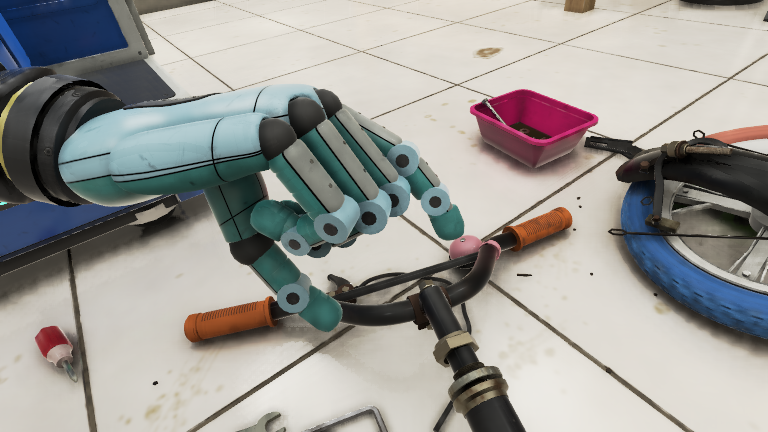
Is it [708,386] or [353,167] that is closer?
[353,167]

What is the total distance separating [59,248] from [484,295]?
1.735ft

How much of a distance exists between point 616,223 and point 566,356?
226 millimetres

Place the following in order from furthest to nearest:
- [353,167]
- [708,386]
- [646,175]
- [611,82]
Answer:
[611,82], [646,175], [708,386], [353,167]

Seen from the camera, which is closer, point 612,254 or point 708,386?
point 708,386

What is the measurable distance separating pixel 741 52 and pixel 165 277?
129.7 centimetres

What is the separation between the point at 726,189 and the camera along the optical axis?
0.374 m

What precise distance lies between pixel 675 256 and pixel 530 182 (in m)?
0.225

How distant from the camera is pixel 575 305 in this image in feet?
1.375

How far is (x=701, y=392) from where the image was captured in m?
0.340

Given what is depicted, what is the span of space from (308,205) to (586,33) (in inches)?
50.06

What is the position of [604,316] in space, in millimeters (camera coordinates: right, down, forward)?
(228, 104, 406)

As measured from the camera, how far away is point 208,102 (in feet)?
0.579

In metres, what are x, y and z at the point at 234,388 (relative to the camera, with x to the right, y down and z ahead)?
(-0.144, 0.166, 0.377)

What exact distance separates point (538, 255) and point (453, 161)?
240 mm

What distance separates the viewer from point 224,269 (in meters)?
0.504

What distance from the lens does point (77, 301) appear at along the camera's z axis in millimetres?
482

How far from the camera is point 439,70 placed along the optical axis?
1.001 meters

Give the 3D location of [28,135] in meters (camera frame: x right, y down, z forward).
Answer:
(-0.155, -0.035, 0.171)

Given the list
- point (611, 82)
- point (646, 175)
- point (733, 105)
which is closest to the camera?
point (646, 175)

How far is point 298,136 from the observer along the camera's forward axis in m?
0.177

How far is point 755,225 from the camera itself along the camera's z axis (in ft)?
1.370

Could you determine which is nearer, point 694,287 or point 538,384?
point 538,384
